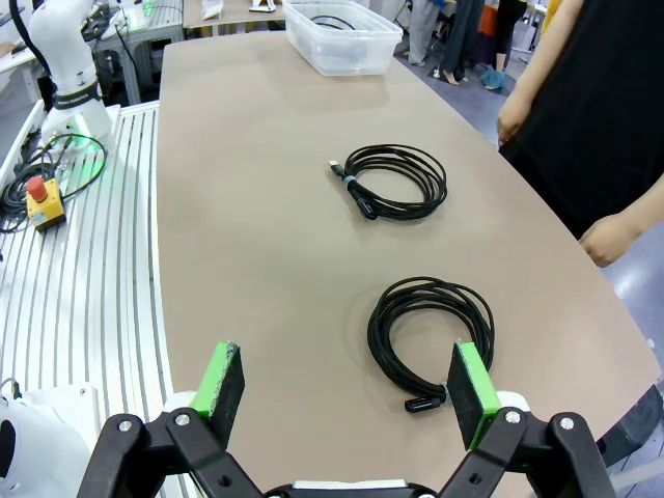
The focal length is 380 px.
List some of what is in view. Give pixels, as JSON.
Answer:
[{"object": "cable coil", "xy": [431, 332]}]

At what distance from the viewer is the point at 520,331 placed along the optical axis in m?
0.404

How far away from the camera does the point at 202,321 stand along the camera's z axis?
14.68 inches

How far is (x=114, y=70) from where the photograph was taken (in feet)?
6.934

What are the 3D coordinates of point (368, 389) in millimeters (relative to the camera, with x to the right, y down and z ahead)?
(34, 127, 346)

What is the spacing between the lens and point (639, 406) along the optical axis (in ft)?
2.638

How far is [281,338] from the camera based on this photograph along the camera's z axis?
0.372 metres

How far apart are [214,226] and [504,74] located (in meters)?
3.936

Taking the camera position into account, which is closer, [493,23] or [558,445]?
[558,445]

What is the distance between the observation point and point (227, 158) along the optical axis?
0.550 m

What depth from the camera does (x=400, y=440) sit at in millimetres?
316

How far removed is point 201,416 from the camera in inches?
3.69

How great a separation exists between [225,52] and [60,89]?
0.435 metres

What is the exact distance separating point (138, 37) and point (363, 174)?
176.4cm

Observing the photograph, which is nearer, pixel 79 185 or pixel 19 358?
pixel 19 358

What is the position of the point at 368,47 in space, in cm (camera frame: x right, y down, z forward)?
(7.6, -45.7, 72.0)

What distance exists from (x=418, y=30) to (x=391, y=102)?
10.137 ft

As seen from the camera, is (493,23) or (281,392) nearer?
(281,392)
